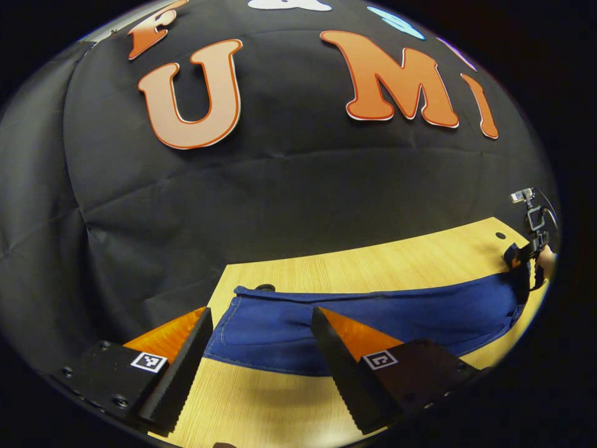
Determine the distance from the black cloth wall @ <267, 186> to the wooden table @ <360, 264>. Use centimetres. 33.9 cm
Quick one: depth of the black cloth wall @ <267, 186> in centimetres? 45.9 cm
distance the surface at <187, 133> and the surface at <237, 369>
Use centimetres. 57.0 cm
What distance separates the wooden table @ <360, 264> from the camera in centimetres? 52.5 cm
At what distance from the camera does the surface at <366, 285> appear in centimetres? 44.2 cm
